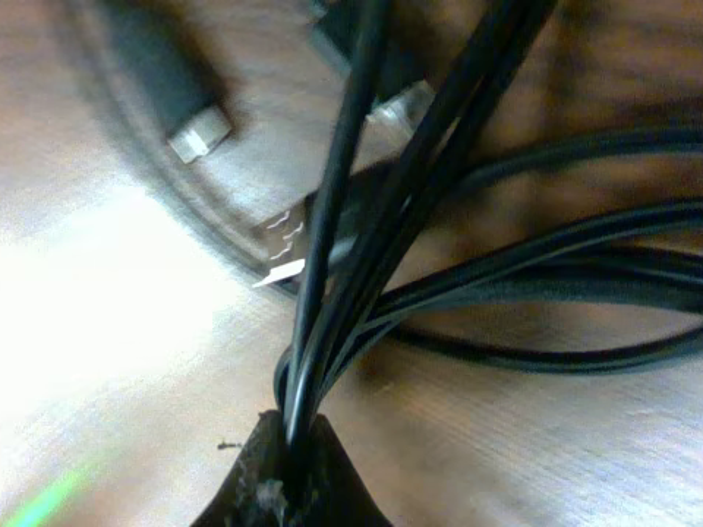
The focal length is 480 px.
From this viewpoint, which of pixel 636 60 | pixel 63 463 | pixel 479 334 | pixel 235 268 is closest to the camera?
pixel 636 60

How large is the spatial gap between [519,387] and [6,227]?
0.550ft

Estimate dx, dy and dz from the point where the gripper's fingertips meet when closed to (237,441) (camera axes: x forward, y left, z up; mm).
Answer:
(37, 22, -15)

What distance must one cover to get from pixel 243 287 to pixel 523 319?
0.200ft

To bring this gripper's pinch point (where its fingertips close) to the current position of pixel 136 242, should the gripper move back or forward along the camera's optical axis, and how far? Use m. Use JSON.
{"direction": "forward", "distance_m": 0.029}

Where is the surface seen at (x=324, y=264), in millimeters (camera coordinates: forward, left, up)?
(86, 5, 0)

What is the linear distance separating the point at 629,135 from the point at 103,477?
20.7 cm

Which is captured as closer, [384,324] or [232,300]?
[384,324]

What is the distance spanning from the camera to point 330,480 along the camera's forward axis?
6.5 centimetres

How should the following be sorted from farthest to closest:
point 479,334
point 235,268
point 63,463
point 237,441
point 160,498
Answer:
1. point 63,463
2. point 160,498
3. point 237,441
4. point 235,268
5. point 479,334

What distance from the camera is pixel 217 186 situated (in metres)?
0.104

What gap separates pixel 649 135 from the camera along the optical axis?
0.066 m

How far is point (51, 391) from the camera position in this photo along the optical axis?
17.8cm

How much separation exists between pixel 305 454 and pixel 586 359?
47 mm

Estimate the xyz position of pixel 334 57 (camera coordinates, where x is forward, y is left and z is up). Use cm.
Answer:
(8.1, 0.3, 3.5)

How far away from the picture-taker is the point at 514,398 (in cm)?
8.8

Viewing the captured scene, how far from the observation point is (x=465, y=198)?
79mm

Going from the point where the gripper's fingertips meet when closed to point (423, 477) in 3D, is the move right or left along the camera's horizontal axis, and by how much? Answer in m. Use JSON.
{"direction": "right", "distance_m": 0.026}

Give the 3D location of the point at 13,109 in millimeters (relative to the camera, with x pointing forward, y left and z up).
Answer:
(130, 100, 46)

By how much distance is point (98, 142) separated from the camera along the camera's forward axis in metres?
0.117

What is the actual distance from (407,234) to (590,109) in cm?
3.1

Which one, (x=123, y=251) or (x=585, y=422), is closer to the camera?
(x=585, y=422)

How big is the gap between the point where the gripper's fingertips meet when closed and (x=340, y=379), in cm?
1.6

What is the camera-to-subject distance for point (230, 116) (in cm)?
9.6

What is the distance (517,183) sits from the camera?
7.5cm

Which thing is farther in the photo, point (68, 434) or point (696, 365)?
point (68, 434)

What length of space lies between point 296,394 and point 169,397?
7.5 cm
